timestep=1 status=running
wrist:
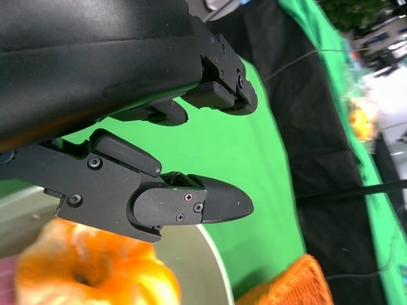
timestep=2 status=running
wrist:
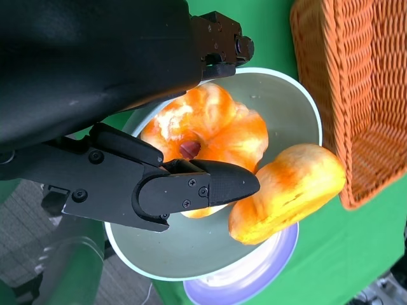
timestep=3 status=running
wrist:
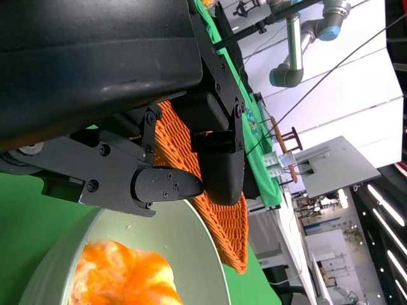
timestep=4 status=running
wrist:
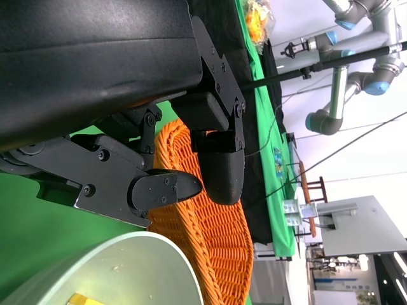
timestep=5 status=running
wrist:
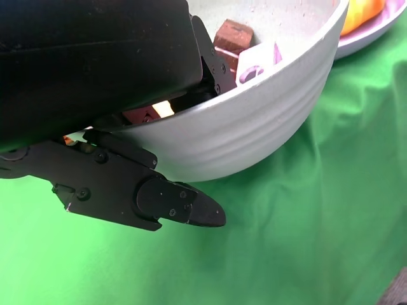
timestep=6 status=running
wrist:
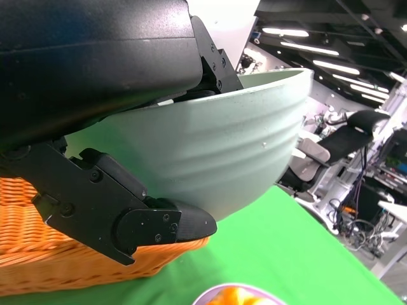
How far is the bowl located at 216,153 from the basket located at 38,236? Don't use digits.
thirty-one centimetres
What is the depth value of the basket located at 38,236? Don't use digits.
thirty centimetres
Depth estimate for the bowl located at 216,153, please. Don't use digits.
nine centimetres
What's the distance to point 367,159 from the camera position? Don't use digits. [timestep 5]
seventeen centimetres
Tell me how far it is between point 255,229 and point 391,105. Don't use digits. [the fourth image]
one hundred forty-two centimetres
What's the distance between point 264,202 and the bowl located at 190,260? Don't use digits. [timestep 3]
eighty-one centimetres
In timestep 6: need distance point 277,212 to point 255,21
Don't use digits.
ninety-three centimetres
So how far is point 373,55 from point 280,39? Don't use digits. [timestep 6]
two hundred twelve centimetres
